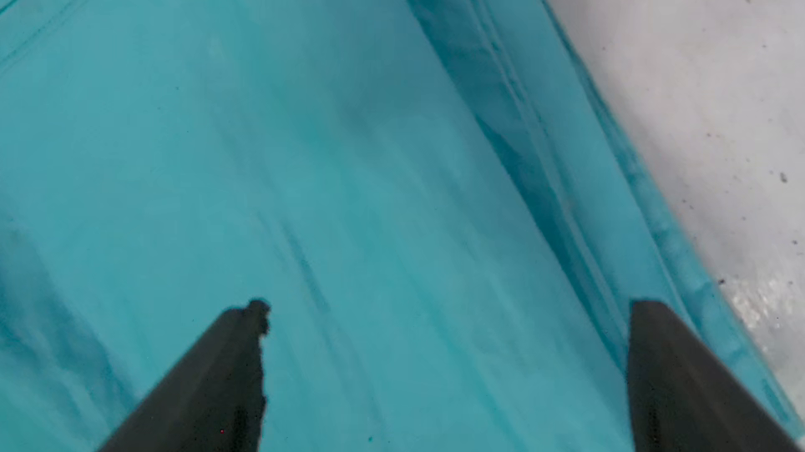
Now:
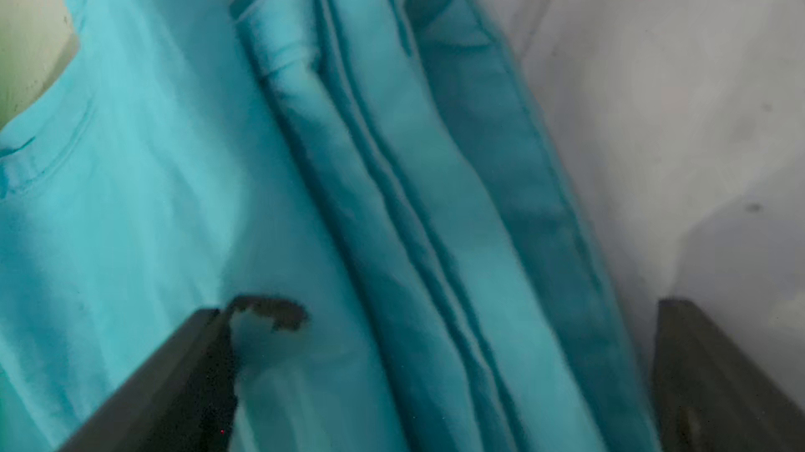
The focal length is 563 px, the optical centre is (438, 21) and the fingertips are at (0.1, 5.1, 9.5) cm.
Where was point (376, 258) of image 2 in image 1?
[463, 40]
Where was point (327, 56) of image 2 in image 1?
out of view
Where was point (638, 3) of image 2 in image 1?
out of view
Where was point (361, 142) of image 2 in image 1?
out of view
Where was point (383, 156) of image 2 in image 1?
out of view
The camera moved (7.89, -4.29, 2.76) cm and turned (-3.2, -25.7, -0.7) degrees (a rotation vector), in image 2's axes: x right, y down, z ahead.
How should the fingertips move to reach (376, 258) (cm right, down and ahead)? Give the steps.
In image 1: (463, 40)
Lens distortion: small
Without the rotation = (463, 40) rotated by (3.2, 25.7, 0.7) degrees = (740, 10)
Shift in x = 740 - 376 = 364 px
Pixels from centre = 740 - 438 = 302 px
Depth = (focal length * move right - pixels from centre * move ahead) / shift = (563 * 7.89 - 302 * 2.76) / 364 = (4442.07 - 833.52) / 364 = 3608.55 / 364 = 9.9 cm
Right of the camera: about -1.1 cm
Down from the camera: about 3.9 cm
From the fingertips = (right, down, depth) - fingertips = (-1.1, 3.9, 9.9) - (0.1, 5.1, 9.5) = (-1.2, -1.2, 0.4) cm
Between the fingers? maybe
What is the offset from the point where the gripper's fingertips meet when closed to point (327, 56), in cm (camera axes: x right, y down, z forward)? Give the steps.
In image 1: out of view, so can't triangulate
Depth by eye: about 10.5 cm
Right of the camera = (x - centre x) * depth / focal length = (327 - 438) * 10.5 / 563 = -2.1 cm
Down from the camera = (y - centre y) * depth / focal length = (56 - 21) * 10.5 / 563 = 0.7 cm
From the fingertips = (right, down, depth) - fingertips = (-2.1, 0.7, 10.5) - (0.1, 5.1, 9.5) = (-2.2, -4.4, 1.0) cm
Between the fingers? no
